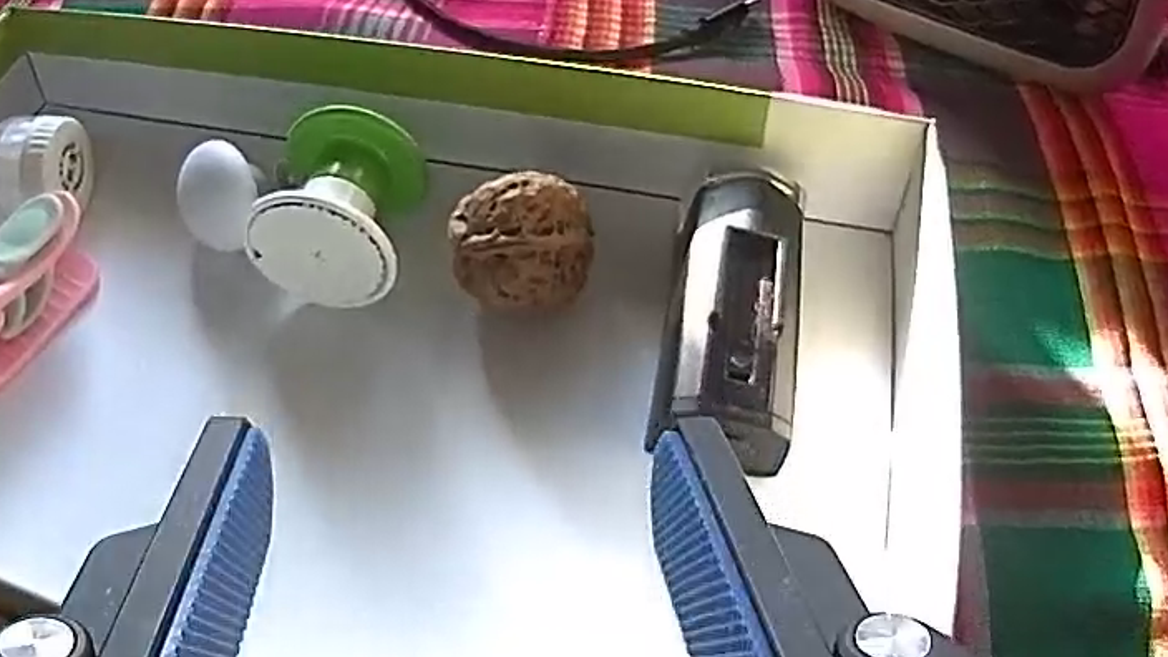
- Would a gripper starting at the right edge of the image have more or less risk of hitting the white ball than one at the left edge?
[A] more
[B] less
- [B]
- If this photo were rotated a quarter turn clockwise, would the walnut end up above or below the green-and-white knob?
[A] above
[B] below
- [B]
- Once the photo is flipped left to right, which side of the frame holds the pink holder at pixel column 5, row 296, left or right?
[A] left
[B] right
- [B]
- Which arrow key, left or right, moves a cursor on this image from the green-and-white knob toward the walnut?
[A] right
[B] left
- [A]
